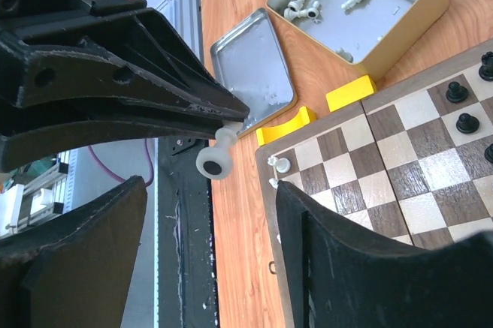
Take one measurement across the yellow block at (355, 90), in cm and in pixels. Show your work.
True size ≈ 5.1 cm
Endpoints: (328, 104), (372, 82)
Size in the image = sqrt((372 - 328)^2 + (104 - 82)^2) = 49 px
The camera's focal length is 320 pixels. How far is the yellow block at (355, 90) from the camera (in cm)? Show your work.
Depth = focal length * true size / size in the image = 320 * 5.1 / 49 = 33.3 cm
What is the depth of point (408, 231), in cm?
28.1
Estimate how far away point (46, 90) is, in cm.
11.0
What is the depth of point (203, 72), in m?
0.184
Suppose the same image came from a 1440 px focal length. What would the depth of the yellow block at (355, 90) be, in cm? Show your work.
Depth = focal length * true size / size in the image = 1440 * 5.1 / 49 = 149.9 cm
